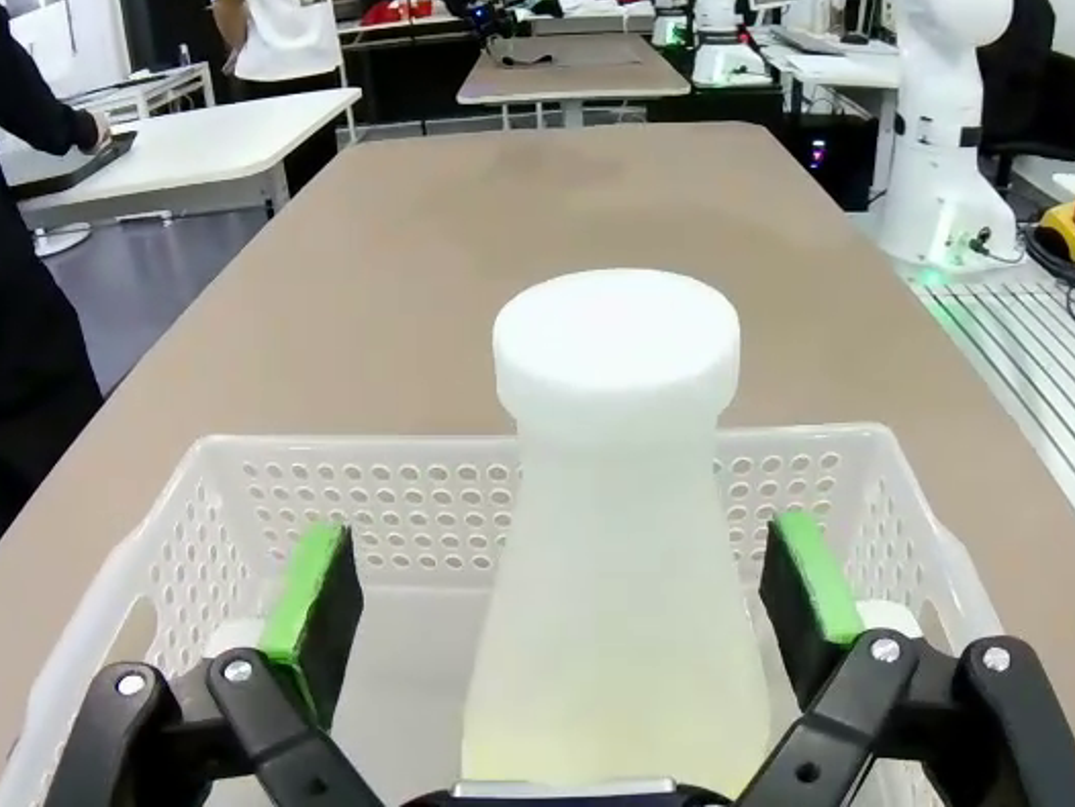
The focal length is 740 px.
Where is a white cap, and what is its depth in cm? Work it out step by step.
Position in the image: (614, 352)
Endpoints: (495, 355), (738, 355)
Size in the image = 738 - 495 = 243 px
True size ~ 4.9 cm
Distance = focal length * true size / size in the image = 740 * 4.9 / 243 = 14.9 cm
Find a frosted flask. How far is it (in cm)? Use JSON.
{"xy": [618, 658], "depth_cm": 15.4}
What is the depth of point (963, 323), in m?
0.748
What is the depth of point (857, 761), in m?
0.070
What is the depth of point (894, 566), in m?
0.234
